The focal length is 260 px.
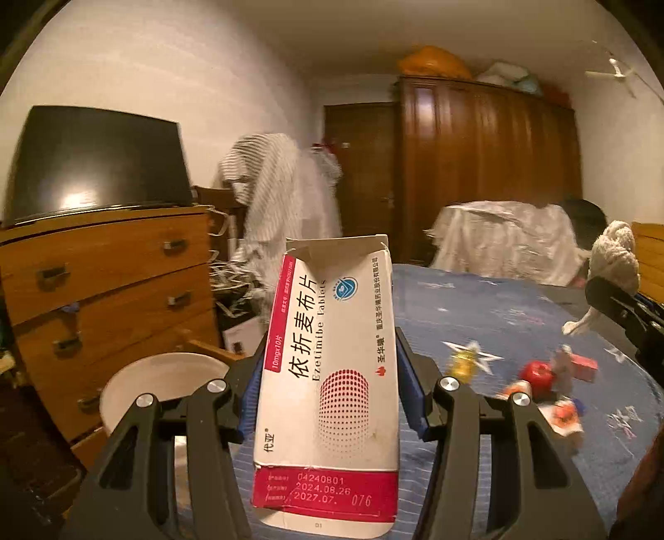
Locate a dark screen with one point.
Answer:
(96, 162)

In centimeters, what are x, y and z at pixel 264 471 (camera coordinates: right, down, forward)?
(-2.4, 6.5, 6.7)

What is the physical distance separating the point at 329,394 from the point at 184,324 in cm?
78.8

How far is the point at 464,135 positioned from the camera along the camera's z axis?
5.540ft

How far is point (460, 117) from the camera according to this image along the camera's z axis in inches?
65.12

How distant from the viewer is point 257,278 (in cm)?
107.4

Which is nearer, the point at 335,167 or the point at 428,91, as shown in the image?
the point at 428,91

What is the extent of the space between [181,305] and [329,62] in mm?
2563

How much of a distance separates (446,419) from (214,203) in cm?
133.1

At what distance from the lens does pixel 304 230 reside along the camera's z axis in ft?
4.63

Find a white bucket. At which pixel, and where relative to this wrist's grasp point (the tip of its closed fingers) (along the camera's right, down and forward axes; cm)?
(166,382), offset (-28.9, 14.3, 21.5)

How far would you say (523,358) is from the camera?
448 mm

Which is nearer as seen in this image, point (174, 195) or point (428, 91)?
point (174, 195)

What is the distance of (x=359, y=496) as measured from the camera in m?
0.06

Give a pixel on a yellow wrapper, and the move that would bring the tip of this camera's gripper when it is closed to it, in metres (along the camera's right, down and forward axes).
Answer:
[463, 362], offset (0.225, 0.108, 0.260)

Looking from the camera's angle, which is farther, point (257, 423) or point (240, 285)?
point (240, 285)

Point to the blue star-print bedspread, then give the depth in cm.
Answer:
[498,308], 76.3 cm

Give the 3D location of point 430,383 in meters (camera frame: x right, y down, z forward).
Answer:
(0.032, 0.034, 0.076)

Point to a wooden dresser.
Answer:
(108,291)

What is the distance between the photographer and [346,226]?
2587 mm

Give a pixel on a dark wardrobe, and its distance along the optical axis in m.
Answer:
[486,166], 1.695 m

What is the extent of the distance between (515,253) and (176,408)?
1.75 metres

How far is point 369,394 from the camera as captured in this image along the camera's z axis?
0.09 metres
